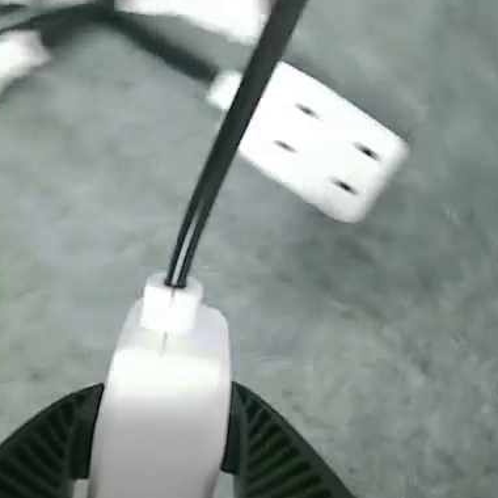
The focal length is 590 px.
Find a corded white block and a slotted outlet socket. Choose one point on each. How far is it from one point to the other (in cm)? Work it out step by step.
Corded white block: pixel (157, 438), depth ~ 11.3 cm
Slotted outlet socket: pixel (315, 139), depth ~ 19.4 cm
Offset across the image ~ 9.3 cm
Depth offset = 19.4 - 11.3 = 8.1 cm
Straight-line distance = sqrt(offset across the image**2 + depth offset**2) = sqrt(9.3**2 + 8.1**2) = 12.3 cm
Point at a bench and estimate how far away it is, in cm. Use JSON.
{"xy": [439, 385], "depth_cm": 22.4}
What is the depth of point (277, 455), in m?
0.108
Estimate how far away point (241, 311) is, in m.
0.213
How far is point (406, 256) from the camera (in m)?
0.208
